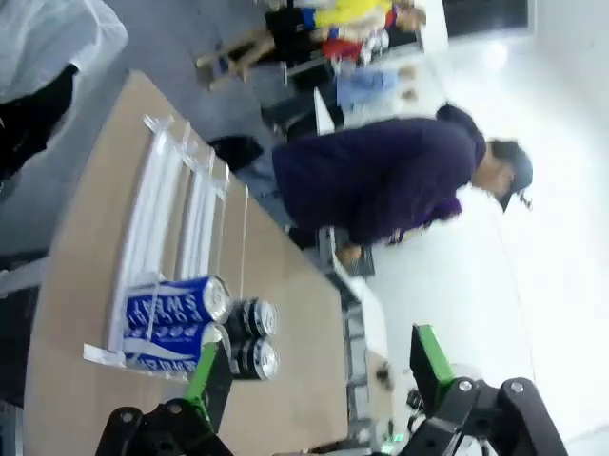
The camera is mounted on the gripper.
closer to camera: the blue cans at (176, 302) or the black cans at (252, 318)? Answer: The blue cans.
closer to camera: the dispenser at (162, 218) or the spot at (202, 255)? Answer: The dispenser at (162, 218).
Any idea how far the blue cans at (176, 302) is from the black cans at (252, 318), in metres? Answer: Somewhere around 0.116 metres.
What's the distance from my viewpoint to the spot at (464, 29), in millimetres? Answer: The spot at (464, 29) sits about 4123 millimetres away.
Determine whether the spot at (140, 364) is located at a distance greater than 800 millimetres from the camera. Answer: no
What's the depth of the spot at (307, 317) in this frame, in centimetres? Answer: It's about 103.3 centimetres away.
